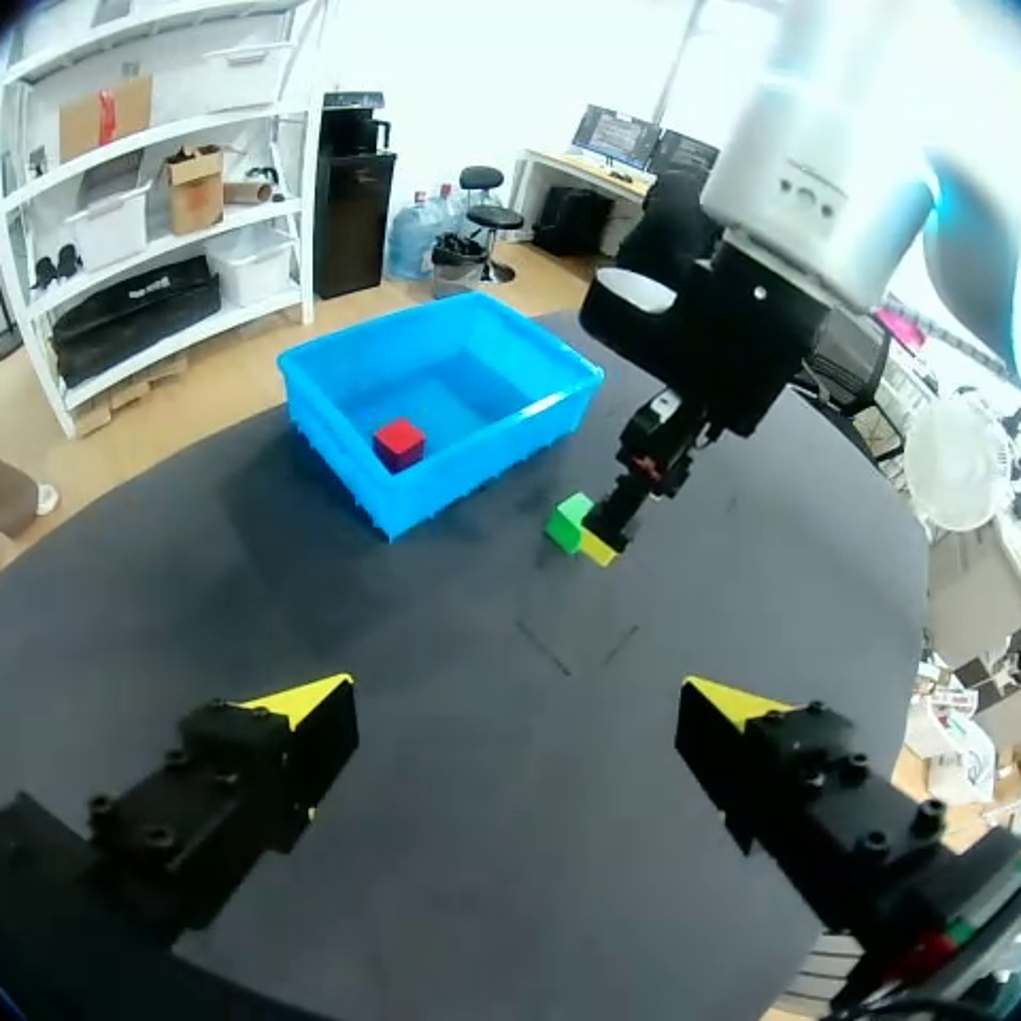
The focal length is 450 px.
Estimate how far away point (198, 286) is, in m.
1.16
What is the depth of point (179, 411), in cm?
118.5
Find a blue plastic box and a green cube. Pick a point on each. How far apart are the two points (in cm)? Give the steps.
Blue plastic box: pixel (483, 381), depth: about 43.5 cm
Green cube: pixel (564, 526), depth: about 33.1 cm
Gap across the image: about 15.9 cm
Depth gap = 43.5 - 33.1 = 10.4 cm
Total distance = sqrt(gap across the image^2 + depth gap^2) = sqrt(15.9^2 + 10.4^2) = 19.0 cm
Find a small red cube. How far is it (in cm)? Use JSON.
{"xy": [398, 441], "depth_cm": 32.1}
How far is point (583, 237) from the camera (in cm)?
255.0
